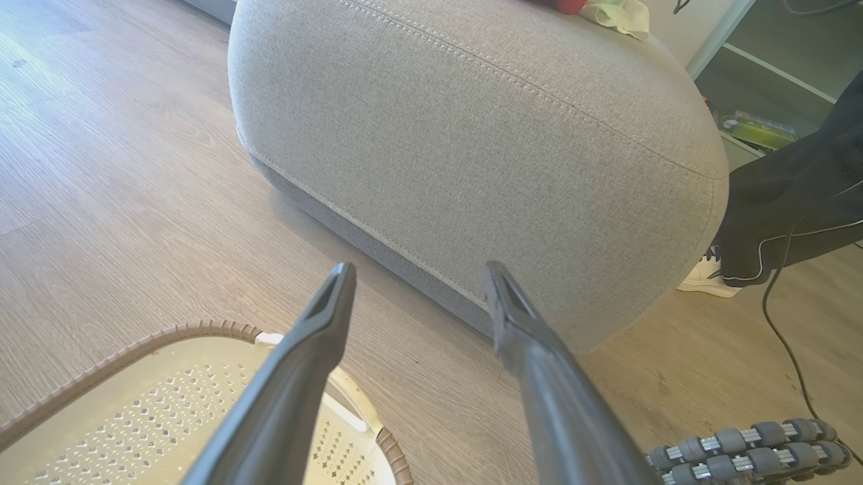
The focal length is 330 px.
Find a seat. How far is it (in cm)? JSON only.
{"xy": [471, 135], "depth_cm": 28.9}
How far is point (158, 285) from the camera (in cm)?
40.0
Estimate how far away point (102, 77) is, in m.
0.65
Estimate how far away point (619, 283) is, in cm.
29.3
